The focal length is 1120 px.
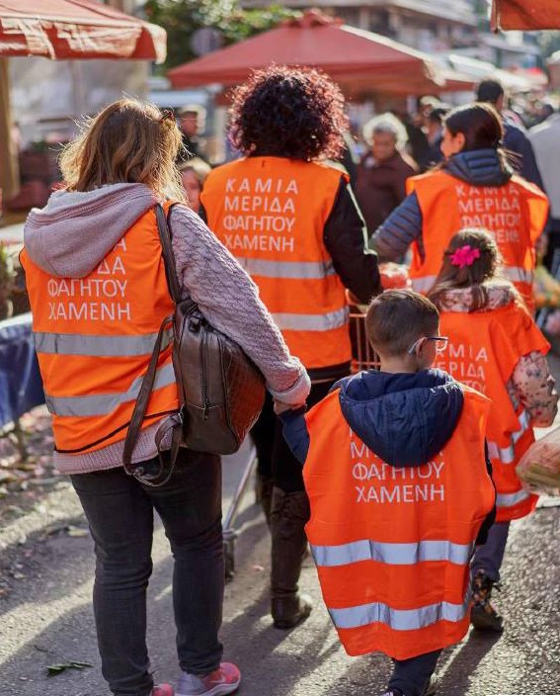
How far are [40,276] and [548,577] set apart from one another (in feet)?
8.16

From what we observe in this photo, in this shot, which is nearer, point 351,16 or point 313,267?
point 313,267

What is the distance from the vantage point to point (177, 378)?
3.25 metres

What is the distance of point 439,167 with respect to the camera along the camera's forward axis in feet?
16.8

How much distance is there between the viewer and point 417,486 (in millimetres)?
3312

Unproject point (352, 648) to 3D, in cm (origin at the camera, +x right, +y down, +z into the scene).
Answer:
(22, 92, 344)

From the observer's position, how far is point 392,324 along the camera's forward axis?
3334mm

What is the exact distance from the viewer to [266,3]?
49.8 meters

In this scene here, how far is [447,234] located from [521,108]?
17.1 metres

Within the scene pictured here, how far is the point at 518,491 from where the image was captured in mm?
4148

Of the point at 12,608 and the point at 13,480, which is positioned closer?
the point at 12,608

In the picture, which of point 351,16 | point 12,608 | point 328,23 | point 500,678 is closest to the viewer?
point 500,678

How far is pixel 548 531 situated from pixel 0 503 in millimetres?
2749

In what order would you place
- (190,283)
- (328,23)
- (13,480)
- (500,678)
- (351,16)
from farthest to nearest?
(351,16) > (328,23) > (13,480) > (500,678) > (190,283)

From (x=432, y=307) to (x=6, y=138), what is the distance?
363 inches

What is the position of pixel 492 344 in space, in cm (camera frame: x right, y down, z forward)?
(77, -1, 409)

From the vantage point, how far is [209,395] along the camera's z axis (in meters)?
3.21

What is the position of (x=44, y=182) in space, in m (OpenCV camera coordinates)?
(-2.95, -2.08, 14.12)

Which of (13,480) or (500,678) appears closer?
(500,678)

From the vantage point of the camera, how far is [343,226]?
407cm

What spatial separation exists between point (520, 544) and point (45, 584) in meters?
2.12

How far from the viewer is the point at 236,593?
4711mm

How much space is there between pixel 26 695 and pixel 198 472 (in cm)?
112
